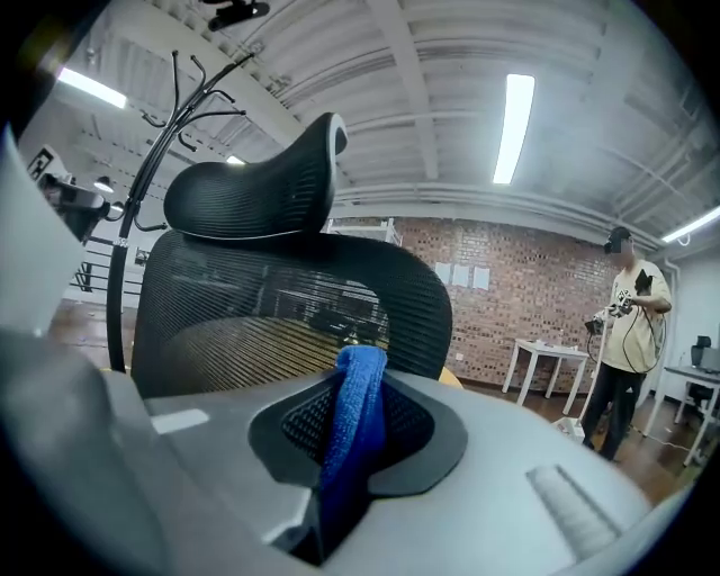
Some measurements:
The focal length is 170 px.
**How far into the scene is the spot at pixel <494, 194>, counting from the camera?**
Somewhere near 1.79 m.

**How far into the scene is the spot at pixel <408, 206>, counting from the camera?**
Somewhere near 2.66 m.

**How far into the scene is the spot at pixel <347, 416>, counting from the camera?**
Somewhere near 0.07 m.

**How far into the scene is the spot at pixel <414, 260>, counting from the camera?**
Somewhere near 0.13 m.

